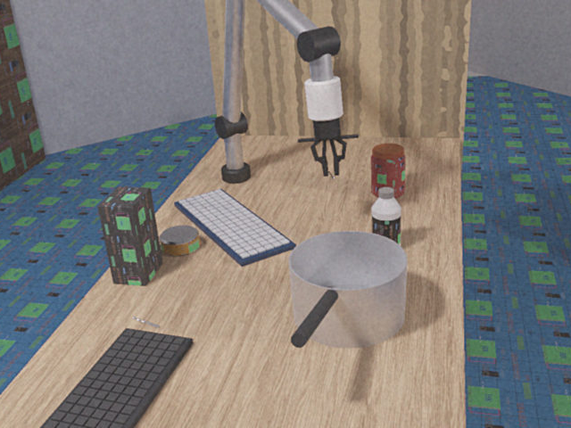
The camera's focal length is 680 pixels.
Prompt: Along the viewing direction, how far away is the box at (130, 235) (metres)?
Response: Around 1.29 meters.

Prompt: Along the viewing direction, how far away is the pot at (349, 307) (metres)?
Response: Around 1.09 meters.

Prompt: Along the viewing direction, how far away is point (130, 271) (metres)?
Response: Around 1.33 meters.

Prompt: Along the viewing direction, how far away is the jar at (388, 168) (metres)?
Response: Around 1.58 meters.

